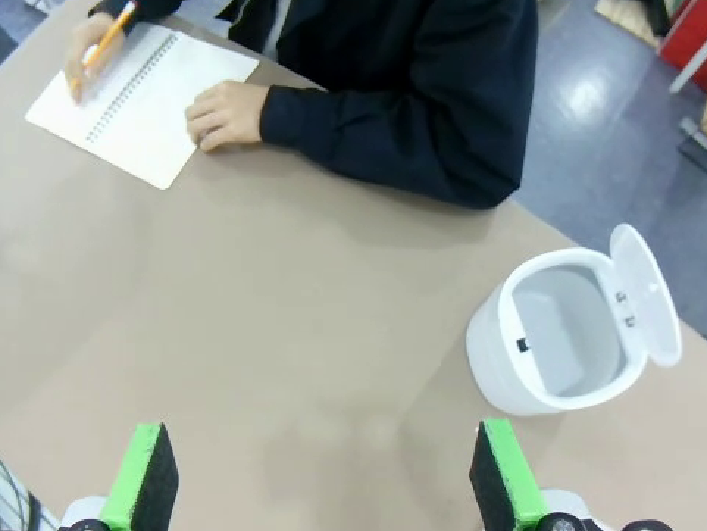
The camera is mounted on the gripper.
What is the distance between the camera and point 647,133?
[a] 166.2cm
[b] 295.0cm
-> a
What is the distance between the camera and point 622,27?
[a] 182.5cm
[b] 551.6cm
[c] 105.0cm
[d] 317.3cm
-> a
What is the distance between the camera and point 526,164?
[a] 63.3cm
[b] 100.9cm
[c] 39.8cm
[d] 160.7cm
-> d
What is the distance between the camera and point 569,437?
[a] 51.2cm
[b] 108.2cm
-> a
